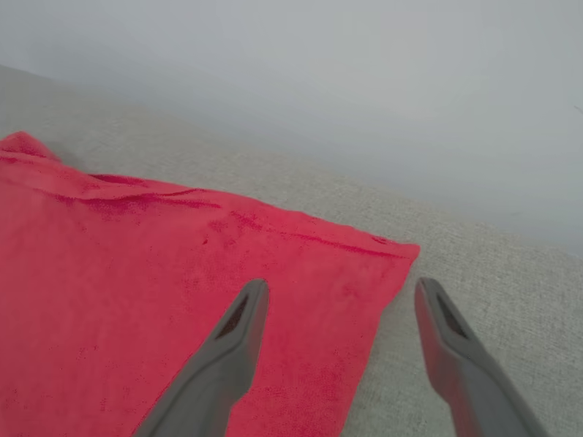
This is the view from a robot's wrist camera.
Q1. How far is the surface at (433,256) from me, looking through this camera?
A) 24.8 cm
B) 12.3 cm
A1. A) 24.8 cm

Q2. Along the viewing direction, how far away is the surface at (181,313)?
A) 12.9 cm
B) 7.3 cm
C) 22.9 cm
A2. C) 22.9 cm

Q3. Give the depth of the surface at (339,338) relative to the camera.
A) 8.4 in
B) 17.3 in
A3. A) 8.4 in

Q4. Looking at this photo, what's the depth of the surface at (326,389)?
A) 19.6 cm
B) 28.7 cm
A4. A) 19.6 cm

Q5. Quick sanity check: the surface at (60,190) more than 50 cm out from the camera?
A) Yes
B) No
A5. B) No

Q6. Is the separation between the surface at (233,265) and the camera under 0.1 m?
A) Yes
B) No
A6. B) No

